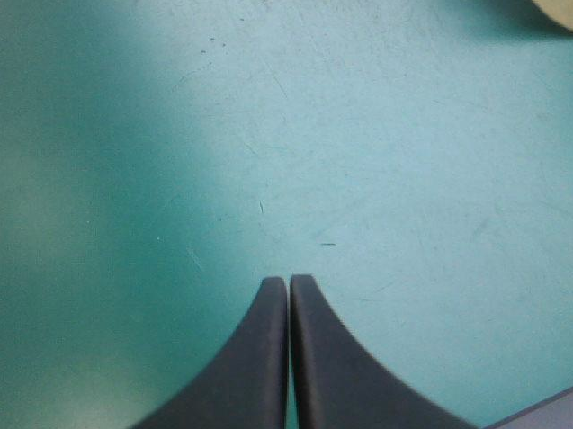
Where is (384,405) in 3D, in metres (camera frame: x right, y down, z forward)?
(0.014, 0.027, 0.064)

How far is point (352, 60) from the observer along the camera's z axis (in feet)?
1.096

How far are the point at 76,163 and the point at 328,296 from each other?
7.48 inches

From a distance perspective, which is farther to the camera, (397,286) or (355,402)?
(397,286)

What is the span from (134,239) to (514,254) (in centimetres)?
24.0

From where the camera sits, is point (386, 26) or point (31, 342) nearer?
point (31, 342)

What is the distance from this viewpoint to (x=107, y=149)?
0.306 metres

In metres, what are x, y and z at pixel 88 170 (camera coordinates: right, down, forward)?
(-0.133, -0.030, 0.300)

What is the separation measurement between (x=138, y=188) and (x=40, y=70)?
127mm

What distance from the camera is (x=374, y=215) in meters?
0.292

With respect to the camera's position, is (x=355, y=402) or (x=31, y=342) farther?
(x=31, y=342)

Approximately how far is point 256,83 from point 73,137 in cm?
13.5

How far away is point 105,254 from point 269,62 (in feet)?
0.593

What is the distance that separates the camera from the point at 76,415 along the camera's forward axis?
0.250 m

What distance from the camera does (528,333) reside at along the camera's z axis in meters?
0.269

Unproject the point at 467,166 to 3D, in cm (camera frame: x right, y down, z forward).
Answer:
(12.3, -3.3, 30.5)

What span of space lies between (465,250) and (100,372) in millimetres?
230

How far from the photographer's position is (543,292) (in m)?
0.277

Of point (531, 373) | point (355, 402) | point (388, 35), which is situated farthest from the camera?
point (388, 35)

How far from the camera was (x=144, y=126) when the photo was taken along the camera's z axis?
0.312 meters

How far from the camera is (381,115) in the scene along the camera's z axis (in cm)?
31.8

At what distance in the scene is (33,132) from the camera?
309mm

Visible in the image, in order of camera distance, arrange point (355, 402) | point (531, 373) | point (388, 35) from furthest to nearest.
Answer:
point (388, 35) > point (531, 373) > point (355, 402)
